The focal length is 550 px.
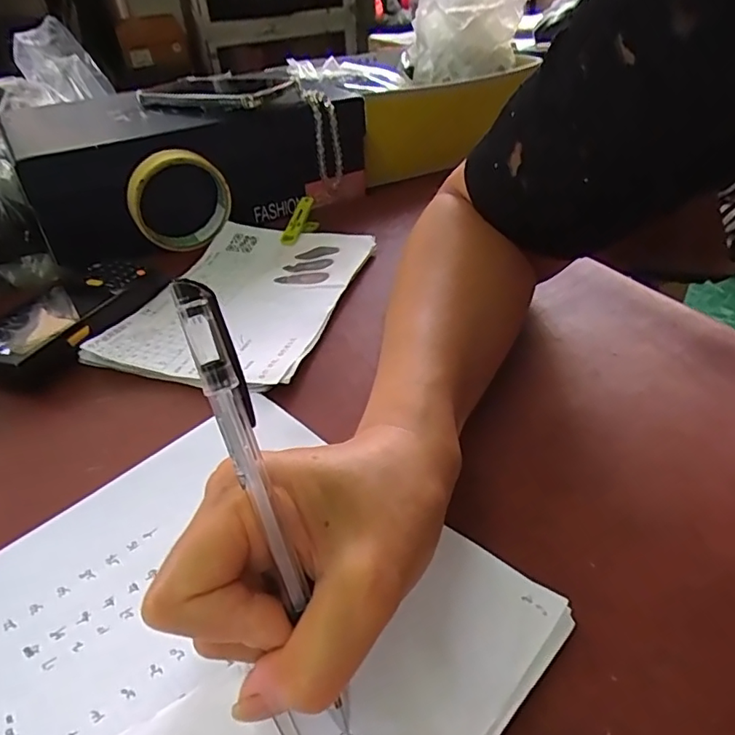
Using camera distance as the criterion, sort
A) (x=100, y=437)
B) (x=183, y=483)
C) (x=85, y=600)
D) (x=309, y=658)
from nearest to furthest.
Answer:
(x=309, y=658) < (x=85, y=600) < (x=183, y=483) < (x=100, y=437)

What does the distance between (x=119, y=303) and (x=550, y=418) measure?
31.6 centimetres

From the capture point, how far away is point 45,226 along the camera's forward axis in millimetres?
480

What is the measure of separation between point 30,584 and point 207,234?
1.168 ft

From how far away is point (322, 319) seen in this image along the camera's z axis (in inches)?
15.56

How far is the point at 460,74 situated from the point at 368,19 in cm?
201.0

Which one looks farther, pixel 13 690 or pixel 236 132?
pixel 236 132

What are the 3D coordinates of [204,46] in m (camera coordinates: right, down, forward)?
(-0.625, -1.226, 2.101)

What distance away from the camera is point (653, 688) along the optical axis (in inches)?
7.94

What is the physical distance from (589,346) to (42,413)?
35.5 cm

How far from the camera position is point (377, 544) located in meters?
0.180

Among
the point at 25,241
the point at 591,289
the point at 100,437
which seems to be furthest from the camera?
the point at 25,241

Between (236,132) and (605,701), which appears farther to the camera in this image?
(236,132)

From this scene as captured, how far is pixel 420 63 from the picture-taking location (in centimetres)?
72.4

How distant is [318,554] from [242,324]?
245 mm

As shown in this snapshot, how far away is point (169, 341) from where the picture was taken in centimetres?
39.0

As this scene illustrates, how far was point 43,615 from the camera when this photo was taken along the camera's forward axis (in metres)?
0.233

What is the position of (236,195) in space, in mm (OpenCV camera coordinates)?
(-125, -164, 523)

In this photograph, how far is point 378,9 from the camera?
2292 mm

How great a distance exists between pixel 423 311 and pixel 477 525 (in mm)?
118

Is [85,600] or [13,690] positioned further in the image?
[85,600]

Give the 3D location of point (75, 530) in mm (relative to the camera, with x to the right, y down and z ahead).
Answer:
(-142, 79, 267)

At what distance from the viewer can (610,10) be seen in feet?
0.786
